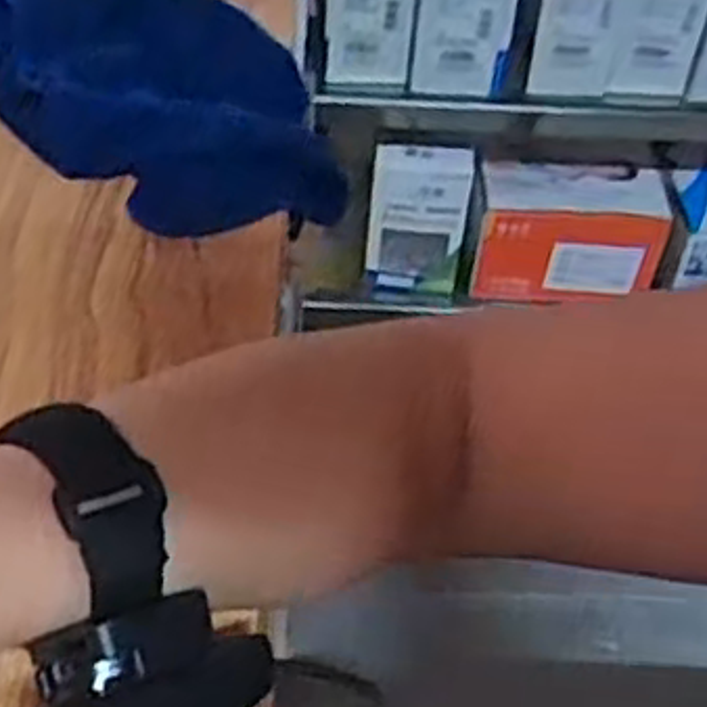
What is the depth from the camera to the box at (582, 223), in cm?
106.1
